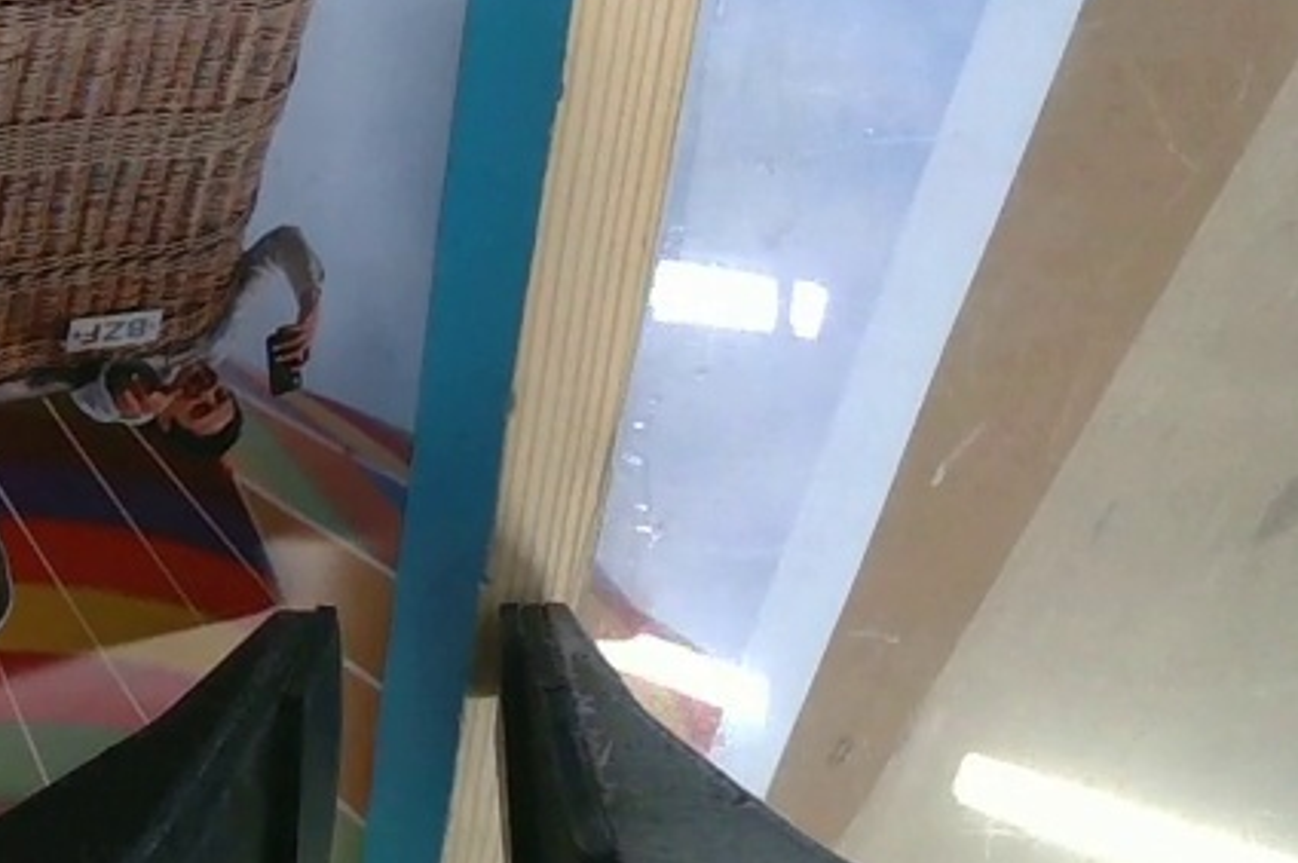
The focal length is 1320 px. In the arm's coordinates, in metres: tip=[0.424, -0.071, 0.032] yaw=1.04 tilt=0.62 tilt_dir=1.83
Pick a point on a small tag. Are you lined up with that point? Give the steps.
Small tag: at (96, 335)
Spot straight below the gripper: (421, 631)
Gap right in the image ≈ -0.030 m
Gap up in the image ≈ 0.036 m
Image right, in the arm's axes = (cos(yaw), sin(yaw)) = (cos(1.04), sin(1.04)) = (0.506, 0.862)
Image up, in the arm's axes = (-sin(yaw), cos(yaw)) = (-0.862, 0.506)
Move = gap right × image right + gap up × image up = -0.030 × (0.506, 0.862) + 0.036 × (-0.862, 0.506) = (-0.046, -0.008) m
Target = tip + move = (0.424, -0.071) + (-0.046, -0.008) = (0.378, -0.079) m
Distance to move = √((-0.046)² + (-0.008)²) = 0.047 m
Lined up (within 0.02 m)? 0.047 ≥ 0.02, so no
